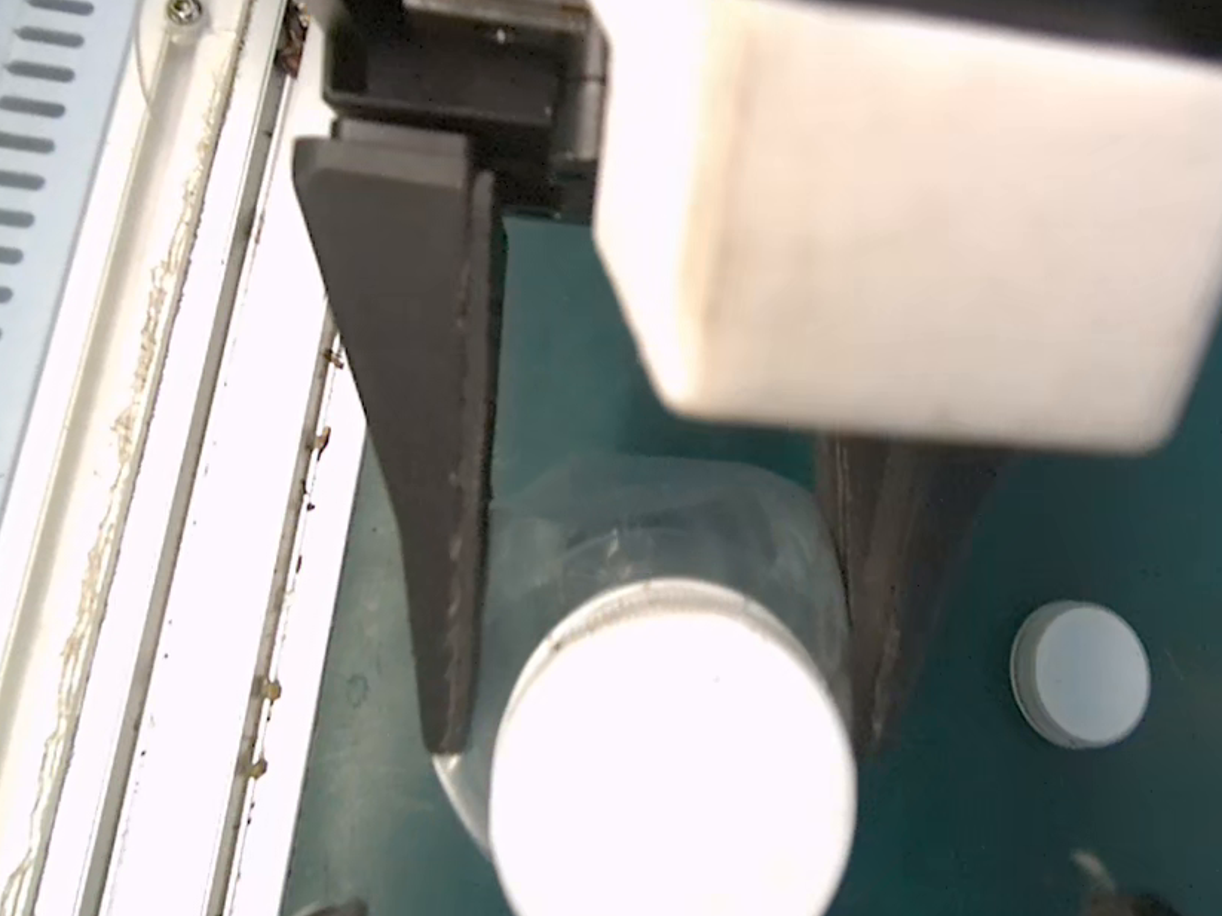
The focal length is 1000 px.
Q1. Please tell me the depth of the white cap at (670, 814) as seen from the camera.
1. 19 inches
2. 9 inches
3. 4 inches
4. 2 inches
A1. 3.

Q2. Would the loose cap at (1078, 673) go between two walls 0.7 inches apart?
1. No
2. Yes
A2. 1.

